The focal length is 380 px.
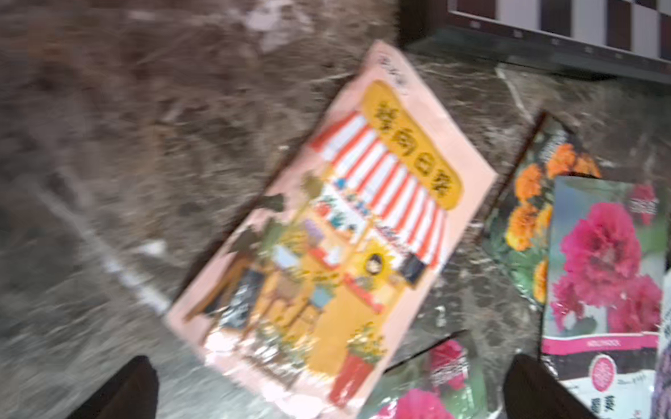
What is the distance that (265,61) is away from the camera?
0.583 ft

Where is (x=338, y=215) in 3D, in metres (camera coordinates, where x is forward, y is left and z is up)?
(0.201, -0.001, -0.002)

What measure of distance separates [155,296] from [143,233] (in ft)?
0.084

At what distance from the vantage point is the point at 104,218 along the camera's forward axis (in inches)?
6.16

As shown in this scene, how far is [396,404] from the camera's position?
0.743 feet

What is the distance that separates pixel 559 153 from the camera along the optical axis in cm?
26.8

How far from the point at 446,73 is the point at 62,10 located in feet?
0.641

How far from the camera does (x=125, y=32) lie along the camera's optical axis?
0.151 metres

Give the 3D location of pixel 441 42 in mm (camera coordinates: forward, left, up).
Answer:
(194, -55, 83)

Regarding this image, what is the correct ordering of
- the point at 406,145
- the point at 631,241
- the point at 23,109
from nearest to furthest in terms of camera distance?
the point at 23,109
the point at 406,145
the point at 631,241

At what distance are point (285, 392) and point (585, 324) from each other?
8.75 inches

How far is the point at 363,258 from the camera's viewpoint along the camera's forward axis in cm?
21.0

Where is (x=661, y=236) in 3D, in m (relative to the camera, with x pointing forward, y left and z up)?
(0.311, -0.256, -0.018)

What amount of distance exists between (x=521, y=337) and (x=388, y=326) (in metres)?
0.111

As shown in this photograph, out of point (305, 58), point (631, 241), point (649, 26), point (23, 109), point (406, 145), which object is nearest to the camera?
point (23, 109)

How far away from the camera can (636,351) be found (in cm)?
30.9

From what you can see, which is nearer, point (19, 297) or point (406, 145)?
point (19, 297)

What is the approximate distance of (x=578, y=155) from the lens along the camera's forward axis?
276mm

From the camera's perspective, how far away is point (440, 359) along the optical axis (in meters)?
0.238

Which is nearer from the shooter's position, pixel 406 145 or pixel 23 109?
pixel 23 109

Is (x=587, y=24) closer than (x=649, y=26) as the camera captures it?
Yes

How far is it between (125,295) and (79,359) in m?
0.027

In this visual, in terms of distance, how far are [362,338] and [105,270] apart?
0.128m
